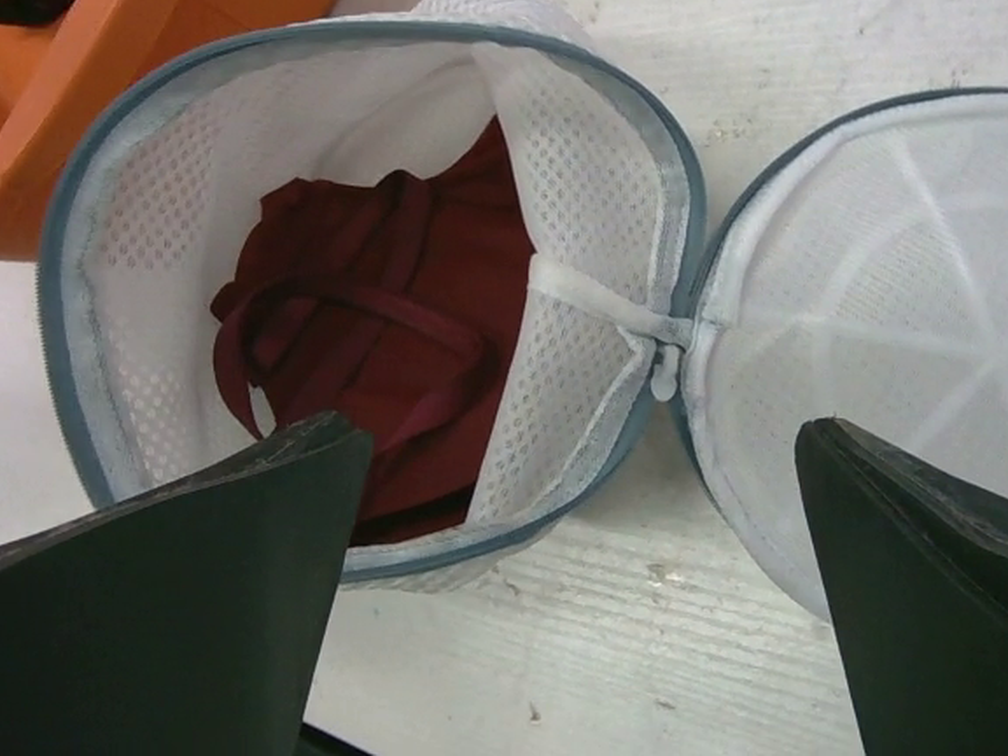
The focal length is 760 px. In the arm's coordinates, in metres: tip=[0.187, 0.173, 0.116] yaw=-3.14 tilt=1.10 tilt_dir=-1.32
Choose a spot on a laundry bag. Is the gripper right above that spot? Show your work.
Laundry bag: pixel (993, 279)
Spot straight below the gripper: (690, 439)
Error right in the image ≈ 0.080 m
Error up in the image ≈ 0.041 m
Image right, in the arm's axes = (cos(yaw), sin(yaw)) = (cos(-3.14), sin(-3.14)) = (-1.000, -0.002)
Image up, in the arm's axes = (-sin(yaw), cos(yaw)) = (0.002, -1.000)
Move = error right × image right + error up × image up = 0.080 × (-1.000, -0.002) + 0.041 × (0.002, -1.000) = (-0.080, -0.041) m
Target = tip + move = (0.187, 0.173) + (-0.080, -0.041) = (0.107, 0.132) m
Distance to move = √((-0.080)² + (-0.041)²) = 0.090 m
Lined up (within 0.02 m)? 0.090 ≥ 0.02, so no
